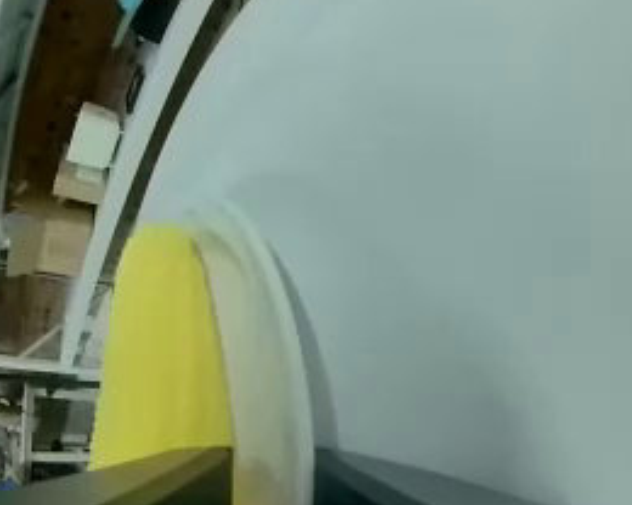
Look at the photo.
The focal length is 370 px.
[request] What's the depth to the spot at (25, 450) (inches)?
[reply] 66.1 in from the camera.
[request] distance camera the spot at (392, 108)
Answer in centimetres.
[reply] Looks like 11.2 cm.
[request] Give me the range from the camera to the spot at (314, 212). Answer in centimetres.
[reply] The camera is 13.1 cm from the spot at (314, 212).
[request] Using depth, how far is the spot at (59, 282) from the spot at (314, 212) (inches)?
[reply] Around 82.5 in, point to point.
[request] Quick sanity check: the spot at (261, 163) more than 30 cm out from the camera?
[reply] No
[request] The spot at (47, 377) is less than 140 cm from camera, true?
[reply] No
